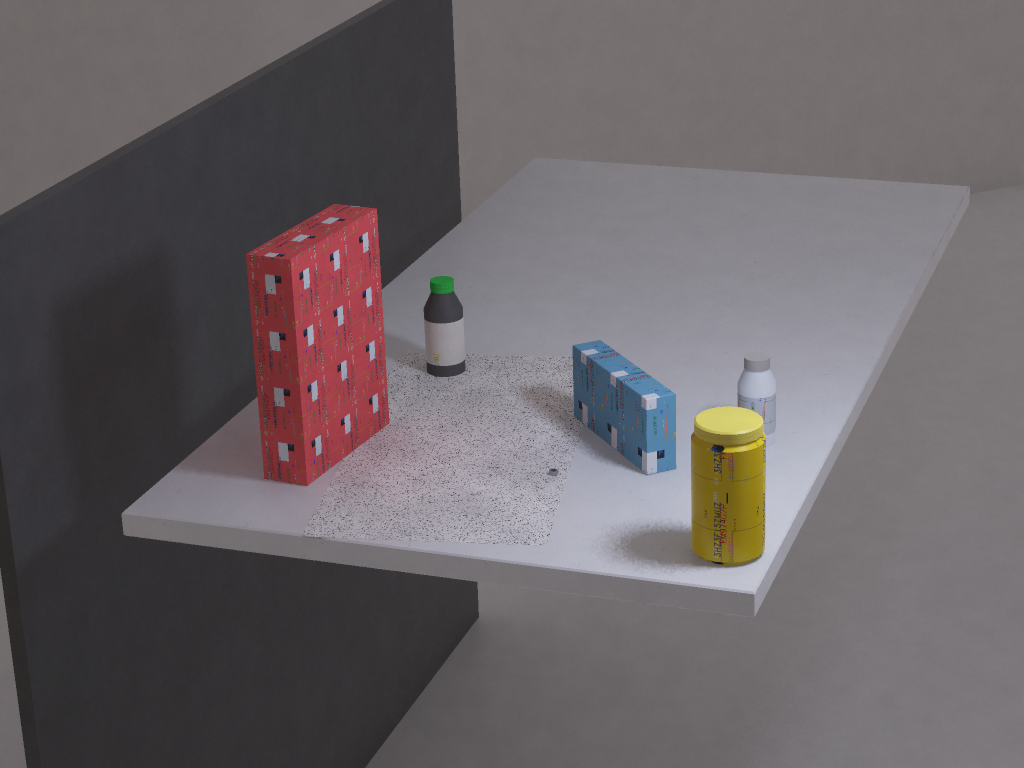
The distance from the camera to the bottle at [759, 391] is 2.5 m.
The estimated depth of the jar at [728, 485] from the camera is 2.3 m.
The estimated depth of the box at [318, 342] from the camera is 2.5 m.
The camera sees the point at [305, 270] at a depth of 2.4 m.
